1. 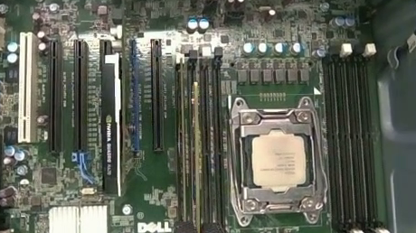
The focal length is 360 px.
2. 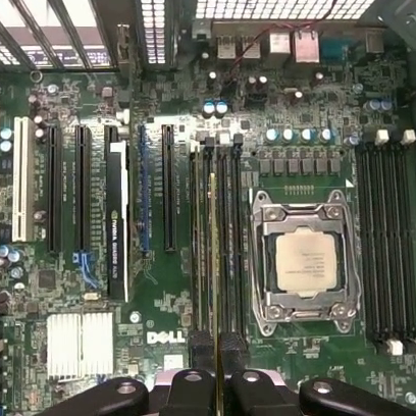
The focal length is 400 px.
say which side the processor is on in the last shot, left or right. Right
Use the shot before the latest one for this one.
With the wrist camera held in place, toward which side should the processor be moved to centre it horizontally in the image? Left
